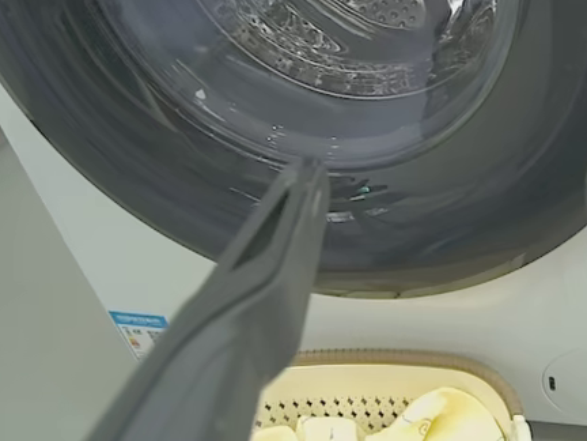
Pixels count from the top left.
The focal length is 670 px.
Prompt: At what distance from the camera does the spot at pixel column 366, row 413 appear (inches)? Round it.
Response: 23

Prompt: From the camera, how far is the spot at pixel column 443, row 398 (inches)? Round it.
Response: 21

Prompt: Say which is more distant from the camera: the spot at pixel column 438, row 283 or the spot at pixel column 296, row 423.
Response: spot at pixel column 296, row 423

Prompt: The spot at pixel column 393, row 82 or the spot at pixel column 523, row 30: which one is nearer the camera?
Response: spot at pixel column 523, row 30

Prompt: I'd like the distance from the camera to the spot at pixel column 194, row 11. Report lengths in inches. Round it.
Response: 18

